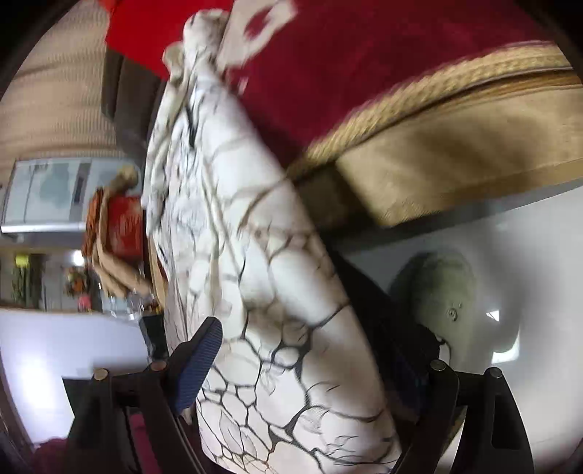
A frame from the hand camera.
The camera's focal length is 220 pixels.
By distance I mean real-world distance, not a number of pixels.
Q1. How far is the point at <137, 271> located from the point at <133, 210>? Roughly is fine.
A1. around 10 in

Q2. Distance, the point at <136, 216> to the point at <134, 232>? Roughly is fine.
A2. around 3 in

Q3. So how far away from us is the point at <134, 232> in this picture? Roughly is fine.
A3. around 31 in

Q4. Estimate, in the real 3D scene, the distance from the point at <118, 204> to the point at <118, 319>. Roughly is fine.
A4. around 36 in

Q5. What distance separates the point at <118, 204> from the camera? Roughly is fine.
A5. around 29 in

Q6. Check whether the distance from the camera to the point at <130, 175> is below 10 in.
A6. no

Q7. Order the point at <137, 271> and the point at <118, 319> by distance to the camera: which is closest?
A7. the point at <137, 271>

